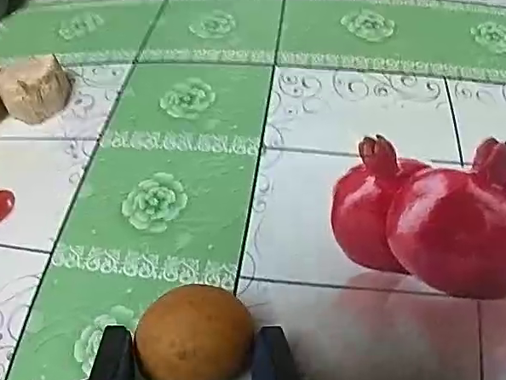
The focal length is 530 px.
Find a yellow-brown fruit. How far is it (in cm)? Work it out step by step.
Pixel: (194, 339)
Endpoints: (134, 340), (254, 340)
Apparent size = 254 − 134 = 120 px
Real size ≈ 2.7 cm
Depth = focal length × real size ÷ apparent size = 530 × 2.7 ÷ 120 = 11.9 cm
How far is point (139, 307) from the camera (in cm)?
14.4
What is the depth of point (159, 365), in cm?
11.3
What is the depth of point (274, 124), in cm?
17.9
